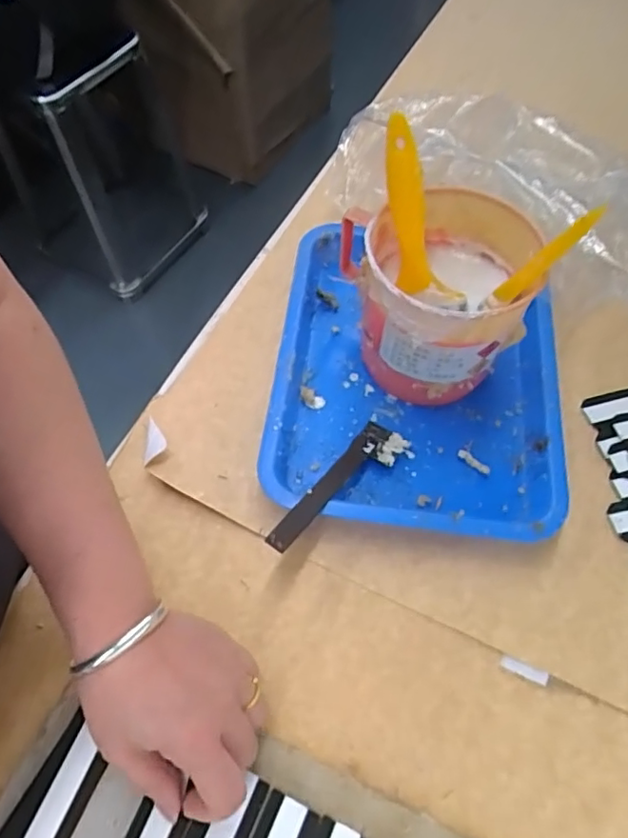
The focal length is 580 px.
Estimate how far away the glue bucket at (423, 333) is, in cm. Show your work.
Edges: (442, 188), (442, 405)
True span ≈ 16.7 cm
Apparent span = 405 - 188 = 217 px
Depth = focal length × true span / apparent span = 580 × 16.7 / 217 = 44.6 cm
